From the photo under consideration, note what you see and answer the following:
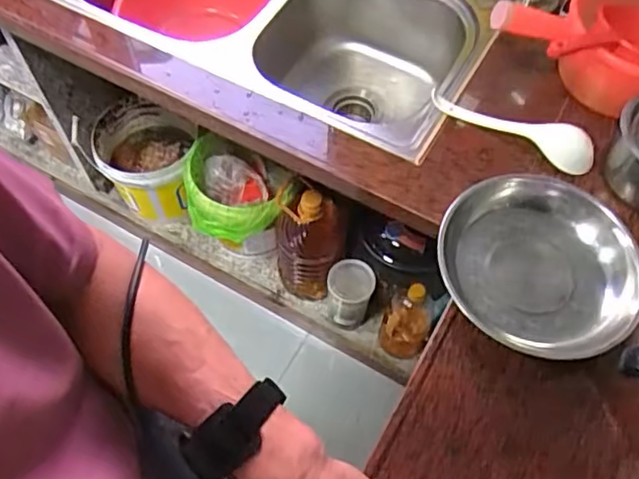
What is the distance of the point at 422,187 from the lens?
779 mm

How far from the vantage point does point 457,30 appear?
1.013 m

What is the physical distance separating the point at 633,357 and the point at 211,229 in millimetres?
1011

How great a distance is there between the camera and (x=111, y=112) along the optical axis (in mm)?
1392

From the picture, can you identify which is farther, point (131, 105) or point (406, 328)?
point (131, 105)

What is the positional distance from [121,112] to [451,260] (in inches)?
39.10

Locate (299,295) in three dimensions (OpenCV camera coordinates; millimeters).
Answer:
(-49, 139, 1458)

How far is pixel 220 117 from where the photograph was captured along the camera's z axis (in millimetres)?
821

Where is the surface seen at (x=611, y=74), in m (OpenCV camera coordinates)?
(0.400, -0.227, 0.819)

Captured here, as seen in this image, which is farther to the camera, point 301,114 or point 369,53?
point 369,53

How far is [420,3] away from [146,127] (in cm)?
78.5

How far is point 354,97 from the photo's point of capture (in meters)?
1.138

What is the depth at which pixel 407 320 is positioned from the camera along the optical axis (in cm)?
127.3

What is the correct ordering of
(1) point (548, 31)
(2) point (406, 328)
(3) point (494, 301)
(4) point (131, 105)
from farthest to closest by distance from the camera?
(4) point (131, 105) > (2) point (406, 328) > (1) point (548, 31) > (3) point (494, 301)

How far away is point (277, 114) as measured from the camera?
83.0 centimetres

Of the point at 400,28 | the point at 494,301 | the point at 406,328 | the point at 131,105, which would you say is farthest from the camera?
the point at 131,105

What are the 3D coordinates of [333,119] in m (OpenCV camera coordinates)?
(0.020, -0.174, 0.855)

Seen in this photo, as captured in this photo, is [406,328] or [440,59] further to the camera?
[406,328]

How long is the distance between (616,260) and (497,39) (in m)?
0.400

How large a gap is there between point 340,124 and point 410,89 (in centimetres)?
31.3

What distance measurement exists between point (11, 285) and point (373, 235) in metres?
1.073

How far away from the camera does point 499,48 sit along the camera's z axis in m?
0.908

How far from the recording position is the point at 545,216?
2.431ft
